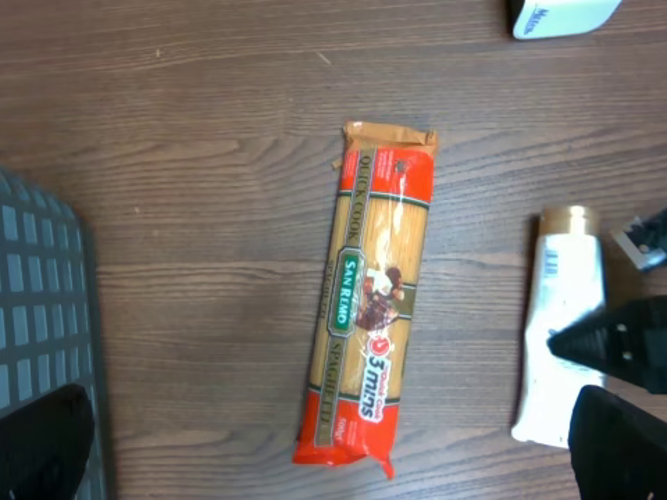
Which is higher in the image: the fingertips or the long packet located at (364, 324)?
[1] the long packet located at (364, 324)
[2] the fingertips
1
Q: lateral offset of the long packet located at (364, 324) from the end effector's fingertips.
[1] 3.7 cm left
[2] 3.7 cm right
2
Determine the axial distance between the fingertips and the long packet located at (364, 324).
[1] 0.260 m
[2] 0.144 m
1
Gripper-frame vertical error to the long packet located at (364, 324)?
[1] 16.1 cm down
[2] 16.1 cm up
1
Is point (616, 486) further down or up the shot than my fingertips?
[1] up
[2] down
2
